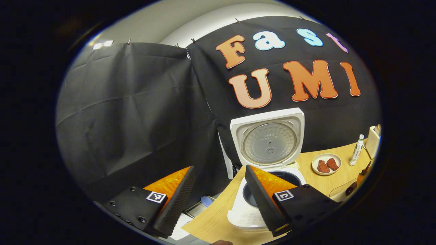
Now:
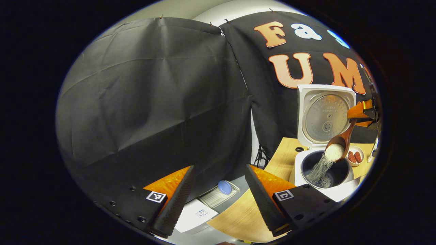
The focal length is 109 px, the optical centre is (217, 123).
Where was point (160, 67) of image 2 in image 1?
[128, 106]
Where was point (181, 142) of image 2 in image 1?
[153, 169]
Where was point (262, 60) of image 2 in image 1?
[224, 82]
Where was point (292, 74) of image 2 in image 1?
[251, 94]
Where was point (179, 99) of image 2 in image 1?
[146, 134]
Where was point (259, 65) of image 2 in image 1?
[222, 88]
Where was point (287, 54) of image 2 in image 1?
[245, 74]
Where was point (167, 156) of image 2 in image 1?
[144, 181]
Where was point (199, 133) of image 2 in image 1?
[167, 161]
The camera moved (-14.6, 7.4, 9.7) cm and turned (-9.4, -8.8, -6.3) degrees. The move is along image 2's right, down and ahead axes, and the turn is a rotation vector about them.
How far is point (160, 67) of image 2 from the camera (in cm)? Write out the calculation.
In image 1: (128, 106)
Lens distortion: too large to triangulate
Depth ≈ 43.8 cm
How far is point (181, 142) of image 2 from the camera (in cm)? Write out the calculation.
In image 1: (153, 169)
Lens distortion: too large to triangulate
Depth ≈ 54.0 cm
